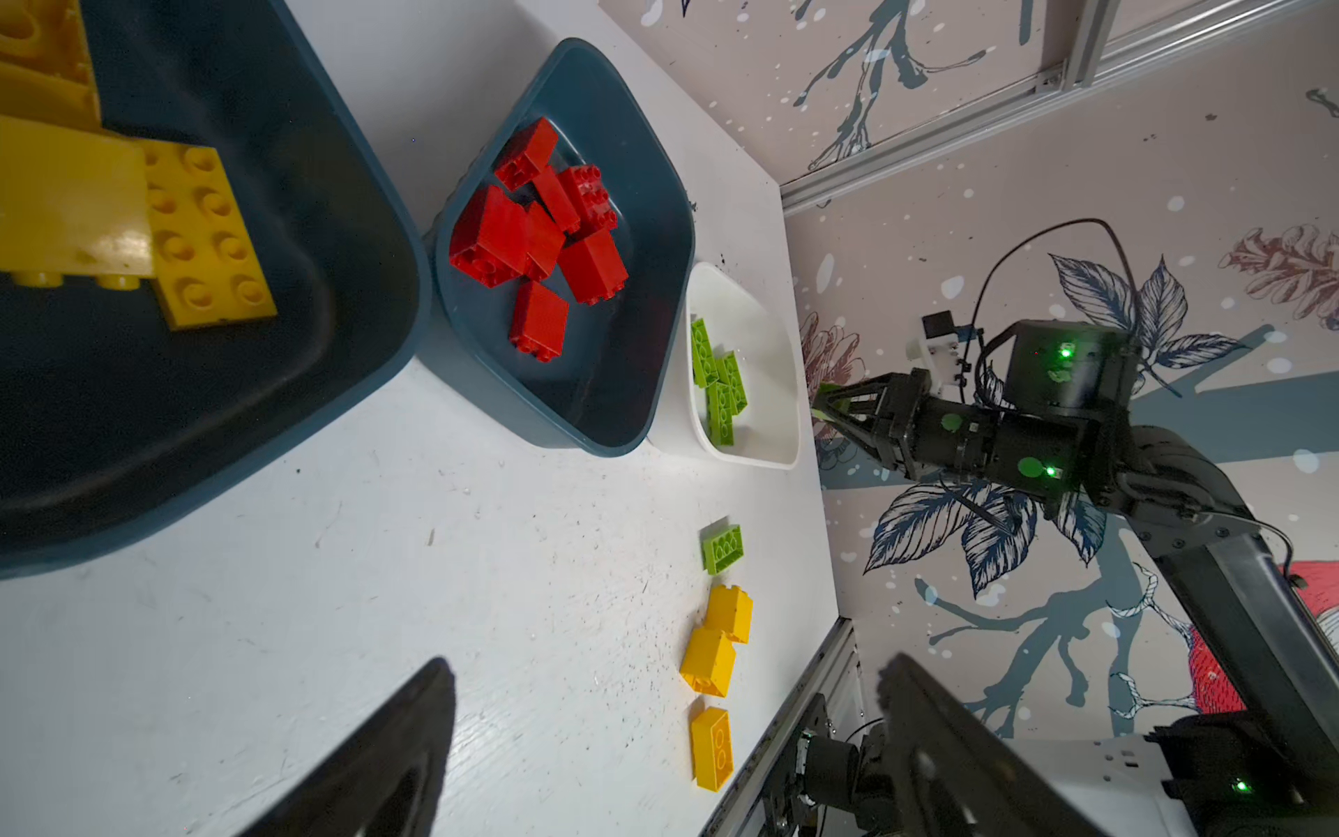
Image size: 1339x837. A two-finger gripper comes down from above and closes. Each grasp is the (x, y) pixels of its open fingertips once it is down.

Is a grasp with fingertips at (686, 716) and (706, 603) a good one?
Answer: Yes

